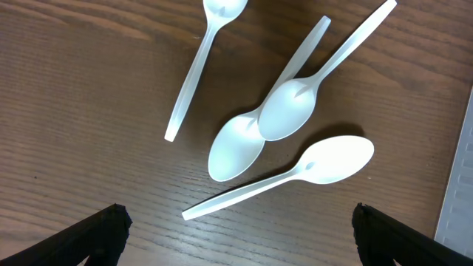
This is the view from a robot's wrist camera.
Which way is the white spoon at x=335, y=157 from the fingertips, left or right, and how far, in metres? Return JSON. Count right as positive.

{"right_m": 0.080}

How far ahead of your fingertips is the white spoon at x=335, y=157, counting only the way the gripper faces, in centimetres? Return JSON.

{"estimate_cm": 9.7}

